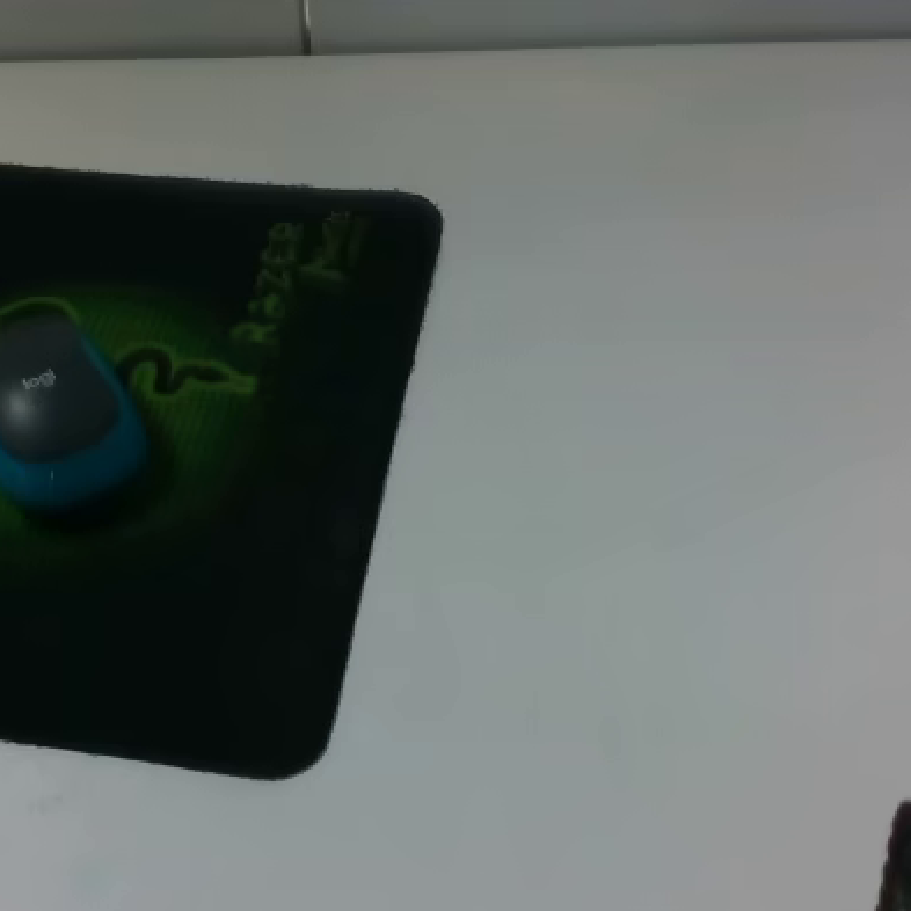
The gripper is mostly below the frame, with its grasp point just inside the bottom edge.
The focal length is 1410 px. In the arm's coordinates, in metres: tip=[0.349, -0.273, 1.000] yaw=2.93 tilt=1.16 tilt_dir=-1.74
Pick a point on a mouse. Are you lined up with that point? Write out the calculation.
Mouse: at (42, 418)
Spot straight below the gripper: below the picture
Gap right in the picture ≈ -0.090 m
Gap up in the picture ≈ 0.293 m
Picture right, in the arm's axes = (cos(yaw), sin(yaw)) = (cos(2.93), sin(2.93)) = (-0.978, 0.210)
Picture up, in the arm's axes = (-sin(yaw), cos(yaw)) = (-0.210, -0.978)
Move = gap right × picture right + gap up × picture up = -0.090 × (-0.978, 0.210) + 0.293 × (-0.210, -0.978) = (0.026, -0.305) m
Goal = tip + move = (0.349, -0.273) + (0.026, -0.305) = (0.375, -0.578) m
Length of the move = √(0.026² + (-0.305)²) = 0.306 m
Lined up (within 0.02 m)? 0.306 ≥ 0.02, so no
